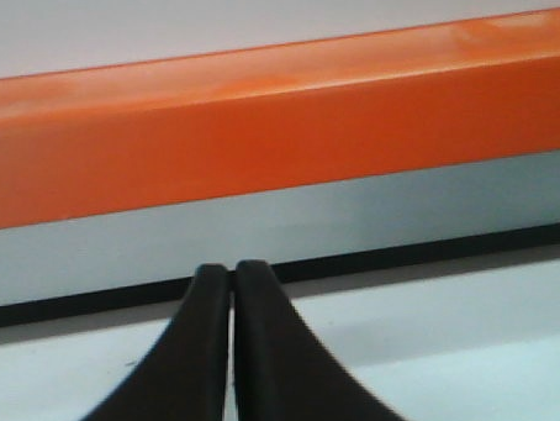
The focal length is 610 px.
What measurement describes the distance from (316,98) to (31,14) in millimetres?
61

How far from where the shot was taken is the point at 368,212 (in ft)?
0.540

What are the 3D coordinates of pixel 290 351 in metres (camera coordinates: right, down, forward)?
(0.001, 0.019, 0.086)

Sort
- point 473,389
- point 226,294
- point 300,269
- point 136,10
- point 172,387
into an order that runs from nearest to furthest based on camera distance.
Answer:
point 172,387 → point 226,294 → point 136,10 → point 473,389 → point 300,269

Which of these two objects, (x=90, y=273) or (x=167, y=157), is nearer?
(x=167, y=157)

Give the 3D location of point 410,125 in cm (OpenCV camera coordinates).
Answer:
(2.6, -1.7, 12.3)

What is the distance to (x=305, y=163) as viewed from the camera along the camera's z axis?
0.120 metres

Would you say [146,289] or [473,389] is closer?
[473,389]

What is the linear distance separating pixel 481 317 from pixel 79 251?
10.6 cm

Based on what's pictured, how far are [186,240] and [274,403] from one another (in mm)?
92

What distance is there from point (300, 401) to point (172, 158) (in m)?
0.056

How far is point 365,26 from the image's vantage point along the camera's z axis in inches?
5.14

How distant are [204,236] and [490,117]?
7.6 centimetres

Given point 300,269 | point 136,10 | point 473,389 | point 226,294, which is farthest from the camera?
point 300,269

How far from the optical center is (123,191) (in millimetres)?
115

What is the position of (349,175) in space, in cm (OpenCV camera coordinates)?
(1.4, -0.7, 12.5)

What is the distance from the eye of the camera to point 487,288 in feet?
0.559

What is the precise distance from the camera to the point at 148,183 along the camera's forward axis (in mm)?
115

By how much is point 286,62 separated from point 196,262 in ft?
0.216

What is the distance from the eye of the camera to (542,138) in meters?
0.131

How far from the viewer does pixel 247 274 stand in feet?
0.362

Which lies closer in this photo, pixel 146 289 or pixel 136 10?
pixel 136 10

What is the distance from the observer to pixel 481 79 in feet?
0.397
